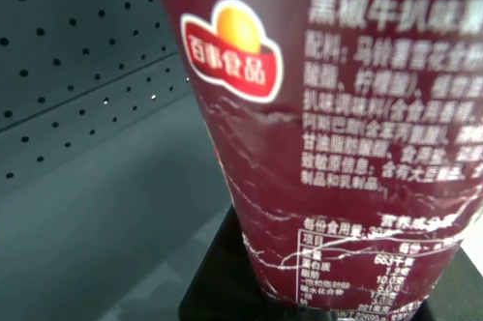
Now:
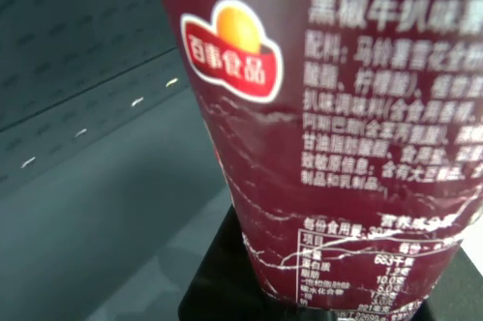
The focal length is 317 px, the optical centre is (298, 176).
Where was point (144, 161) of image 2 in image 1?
[160, 160]
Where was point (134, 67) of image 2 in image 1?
[151, 62]
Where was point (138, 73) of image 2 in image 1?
[155, 69]
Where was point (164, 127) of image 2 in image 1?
[180, 125]
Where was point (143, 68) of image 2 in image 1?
[160, 64]
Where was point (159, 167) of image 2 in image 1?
[175, 166]
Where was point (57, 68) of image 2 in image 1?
[74, 62]
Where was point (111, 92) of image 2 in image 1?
[128, 88]
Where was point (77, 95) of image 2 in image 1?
[94, 90]
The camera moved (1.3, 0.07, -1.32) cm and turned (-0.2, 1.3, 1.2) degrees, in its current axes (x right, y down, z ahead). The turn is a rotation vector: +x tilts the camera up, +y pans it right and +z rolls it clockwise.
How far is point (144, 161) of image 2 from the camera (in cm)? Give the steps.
In image 1: (160, 160)
Lens distortion: small
Corrected for the turn = (160, 160) rotated by (0.2, -1.3, -1.2) degrees = (151, 162)
Shift in x = 151 - 144 = 7 px, too small to triangulate
Depth by eye ≈ 31.8 cm
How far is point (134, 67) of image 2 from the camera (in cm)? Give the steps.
In image 1: (151, 62)
Lens distortion: small
Corrected for the turn = (151, 62) rotated by (0.2, -1.3, -1.2) degrees = (140, 63)
Shift in x = 140 - 134 = 6 px, too small to triangulate
Depth by eye ≈ 33.4 cm
